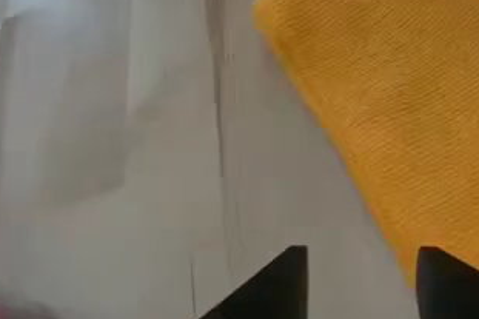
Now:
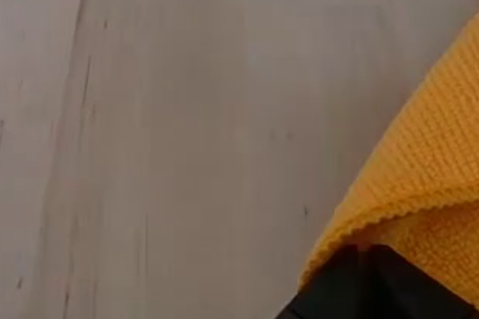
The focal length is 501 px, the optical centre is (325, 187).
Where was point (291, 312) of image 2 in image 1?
on the gripper
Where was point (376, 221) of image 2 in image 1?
moved
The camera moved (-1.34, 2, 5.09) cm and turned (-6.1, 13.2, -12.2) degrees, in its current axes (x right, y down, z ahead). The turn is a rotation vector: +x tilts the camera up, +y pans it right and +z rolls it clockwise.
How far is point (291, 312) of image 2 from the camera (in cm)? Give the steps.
Same point in image 1: it moves with the camera, so can't triangulate
Depth ≈ 7.4 cm
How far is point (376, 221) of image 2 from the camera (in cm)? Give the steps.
Same point in image 1: it moved, so can't triangulate
Depth ≈ 10.2 cm
